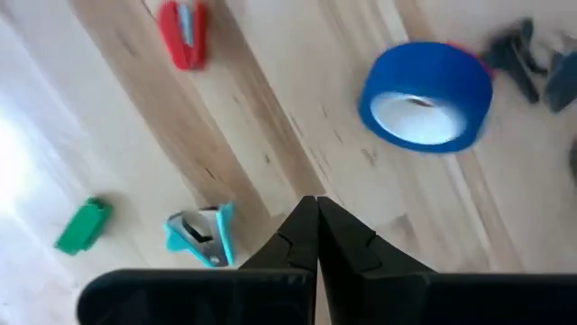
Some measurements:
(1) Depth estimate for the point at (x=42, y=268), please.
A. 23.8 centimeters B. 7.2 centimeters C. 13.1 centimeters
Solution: A. 23.8 centimeters
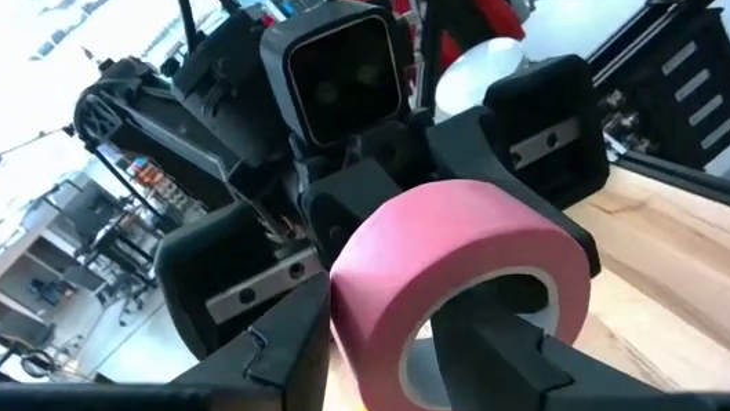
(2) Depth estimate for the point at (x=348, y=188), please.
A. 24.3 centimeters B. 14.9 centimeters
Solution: B. 14.9 centimeters
